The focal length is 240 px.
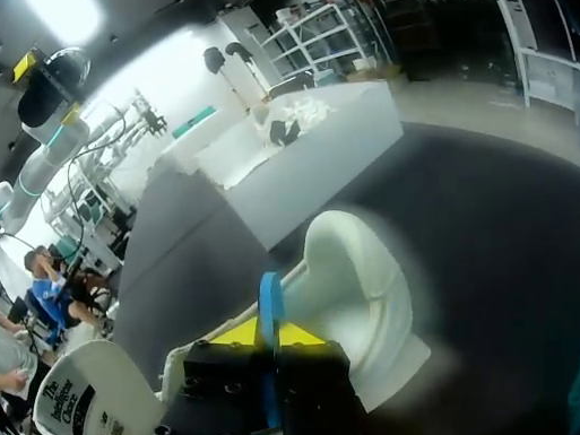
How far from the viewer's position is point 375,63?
2456 millimetres

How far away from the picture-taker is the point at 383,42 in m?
2.353

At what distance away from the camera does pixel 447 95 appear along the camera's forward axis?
1950 millimetres

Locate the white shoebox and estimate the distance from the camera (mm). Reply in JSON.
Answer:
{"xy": [301, 162], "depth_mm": 282}

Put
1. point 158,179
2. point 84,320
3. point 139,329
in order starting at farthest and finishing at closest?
point 84,320, point 158,179, point 139,329

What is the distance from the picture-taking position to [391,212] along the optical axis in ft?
0.819

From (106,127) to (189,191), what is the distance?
3.177ft

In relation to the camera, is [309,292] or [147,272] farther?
[147,272]

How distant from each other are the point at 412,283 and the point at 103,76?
5031mm

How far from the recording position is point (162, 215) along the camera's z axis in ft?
2.335

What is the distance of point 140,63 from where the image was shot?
3014 mm

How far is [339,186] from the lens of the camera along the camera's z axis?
1.059ft

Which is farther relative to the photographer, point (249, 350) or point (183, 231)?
point (183, 231)

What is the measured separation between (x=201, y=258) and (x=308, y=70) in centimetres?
440.0

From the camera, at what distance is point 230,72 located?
12.444 ft

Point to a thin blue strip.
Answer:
(268,298)

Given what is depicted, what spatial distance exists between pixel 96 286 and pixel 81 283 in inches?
8.15

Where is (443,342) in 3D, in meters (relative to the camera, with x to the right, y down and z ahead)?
(0.114, 0.088, 0.129)

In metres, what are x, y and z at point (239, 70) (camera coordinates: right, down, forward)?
(-0.902, -2.809, 3.848)
